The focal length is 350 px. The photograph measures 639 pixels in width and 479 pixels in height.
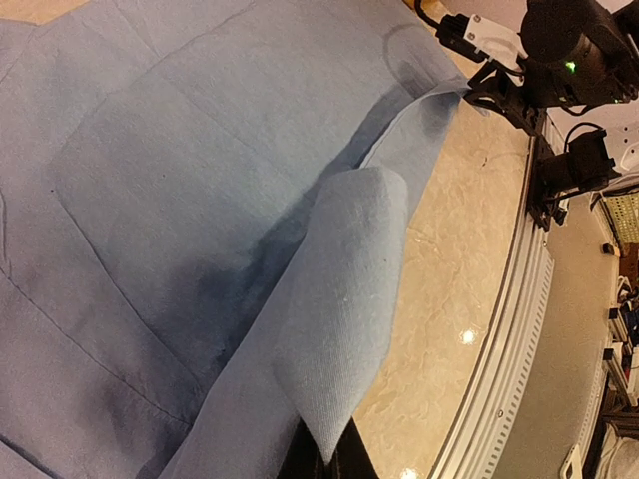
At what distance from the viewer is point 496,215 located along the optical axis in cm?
43.6

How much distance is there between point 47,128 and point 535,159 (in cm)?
66.9

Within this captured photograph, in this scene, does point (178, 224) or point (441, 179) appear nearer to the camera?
point (178, 224)

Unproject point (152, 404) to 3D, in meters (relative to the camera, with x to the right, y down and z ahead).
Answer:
(-0.112, 0.110, 0.200)

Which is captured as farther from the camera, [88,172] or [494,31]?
[494,31]

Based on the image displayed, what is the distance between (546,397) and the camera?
449 millimetres

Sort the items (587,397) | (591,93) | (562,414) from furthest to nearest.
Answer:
(587,397)
(562,414)
(591,93)

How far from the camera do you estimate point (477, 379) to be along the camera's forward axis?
0.37 meters

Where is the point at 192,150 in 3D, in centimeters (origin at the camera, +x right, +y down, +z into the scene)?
(-9.6, -6.8, 24.7)

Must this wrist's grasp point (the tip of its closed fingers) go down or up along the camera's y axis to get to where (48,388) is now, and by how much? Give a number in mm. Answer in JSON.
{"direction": "down", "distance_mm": 47}

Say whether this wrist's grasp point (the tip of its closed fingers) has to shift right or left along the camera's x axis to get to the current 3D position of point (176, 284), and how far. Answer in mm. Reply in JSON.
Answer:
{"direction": "left", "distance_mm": 99}

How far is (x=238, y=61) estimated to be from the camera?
0.912 ft

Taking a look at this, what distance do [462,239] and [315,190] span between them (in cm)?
19.8

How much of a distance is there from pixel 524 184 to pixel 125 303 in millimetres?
558

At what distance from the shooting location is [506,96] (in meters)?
0.29

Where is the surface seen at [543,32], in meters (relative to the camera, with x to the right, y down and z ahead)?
(0.167, -0.156, 0.195)

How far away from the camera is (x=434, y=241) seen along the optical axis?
1.184 ft

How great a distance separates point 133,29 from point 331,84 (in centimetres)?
19.5

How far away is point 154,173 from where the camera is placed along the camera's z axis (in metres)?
0.23

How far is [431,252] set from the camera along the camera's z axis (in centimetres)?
35.6

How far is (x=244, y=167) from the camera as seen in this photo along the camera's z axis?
0.872ft

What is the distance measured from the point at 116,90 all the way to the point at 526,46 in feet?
1.04

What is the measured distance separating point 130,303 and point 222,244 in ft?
0.26

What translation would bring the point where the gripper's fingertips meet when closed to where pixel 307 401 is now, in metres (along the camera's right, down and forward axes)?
(-0.005, -0.011, -0.014)

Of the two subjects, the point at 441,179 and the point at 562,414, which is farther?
the point at 562,414

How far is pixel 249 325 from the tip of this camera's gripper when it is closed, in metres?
0.16

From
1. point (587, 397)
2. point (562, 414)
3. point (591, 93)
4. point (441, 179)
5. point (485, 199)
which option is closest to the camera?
point (591, 93)
